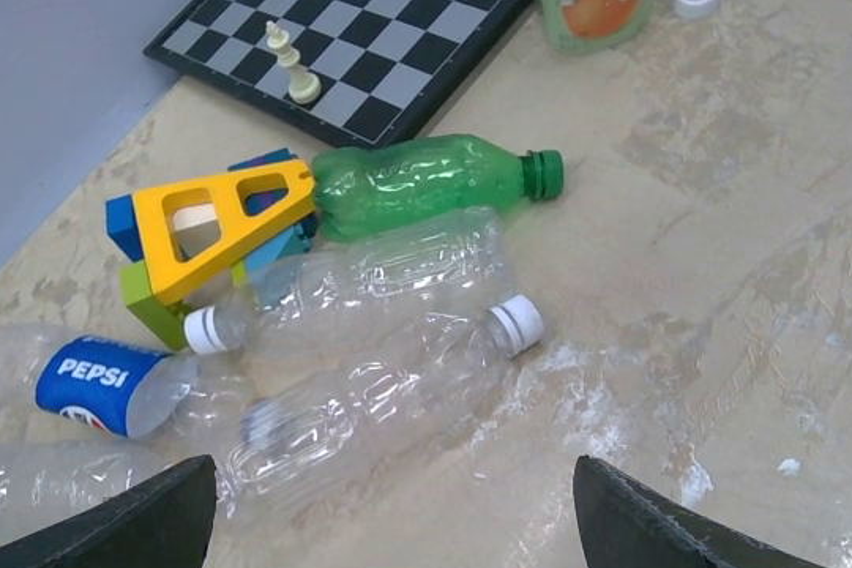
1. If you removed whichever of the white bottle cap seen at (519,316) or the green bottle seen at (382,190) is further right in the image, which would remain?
the green bottle
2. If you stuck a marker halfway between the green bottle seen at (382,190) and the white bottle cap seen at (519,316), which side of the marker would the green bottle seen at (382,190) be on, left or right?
left
